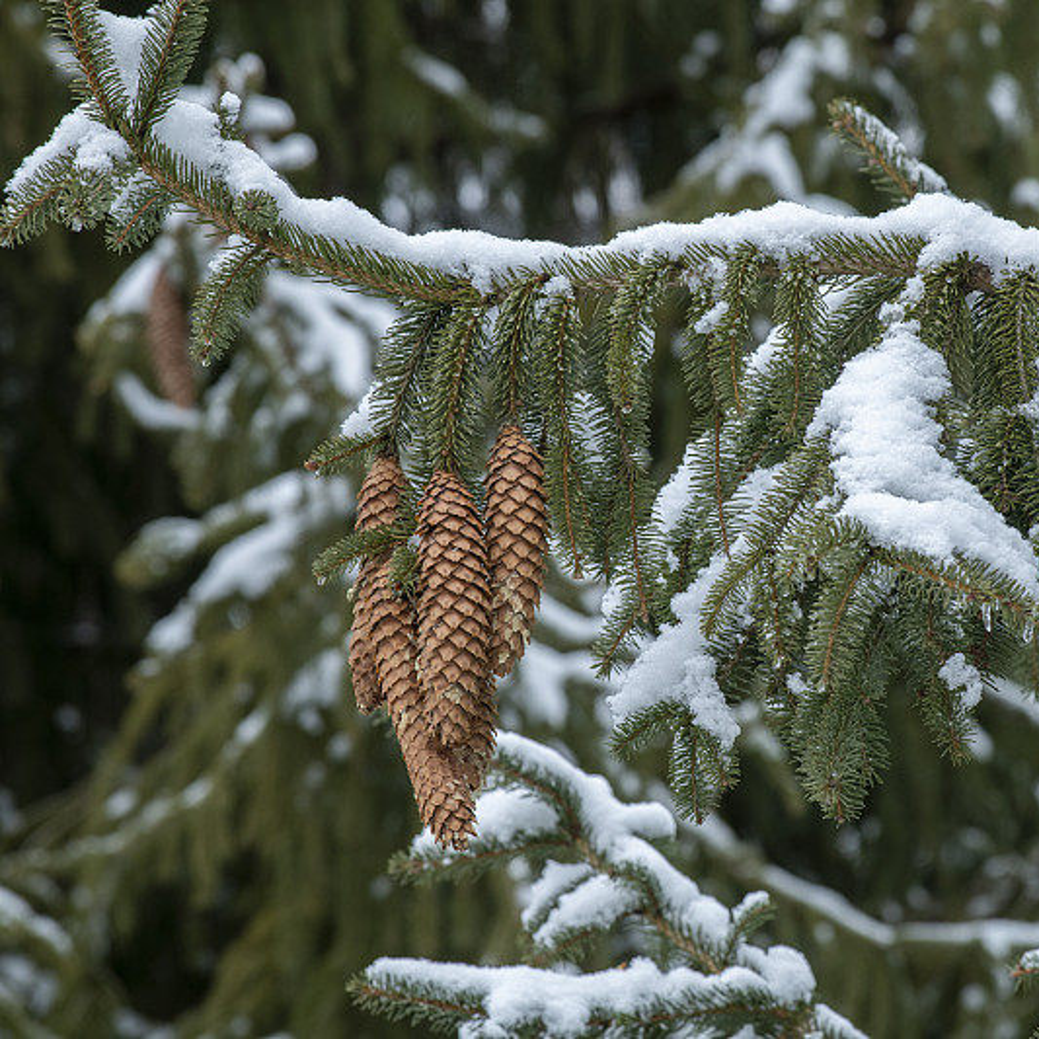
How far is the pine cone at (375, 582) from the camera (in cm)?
313.1
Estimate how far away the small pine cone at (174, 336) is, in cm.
586.1
